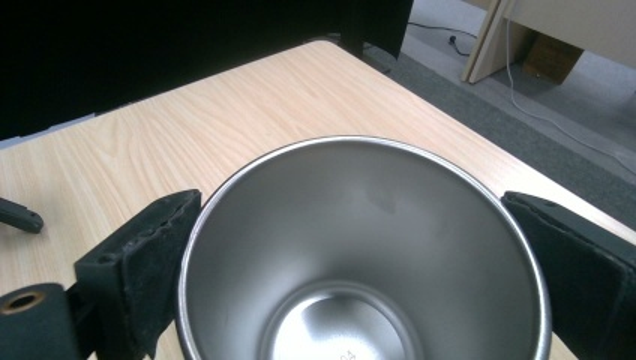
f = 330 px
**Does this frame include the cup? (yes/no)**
yes

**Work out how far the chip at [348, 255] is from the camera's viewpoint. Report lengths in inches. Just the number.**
no chip in view

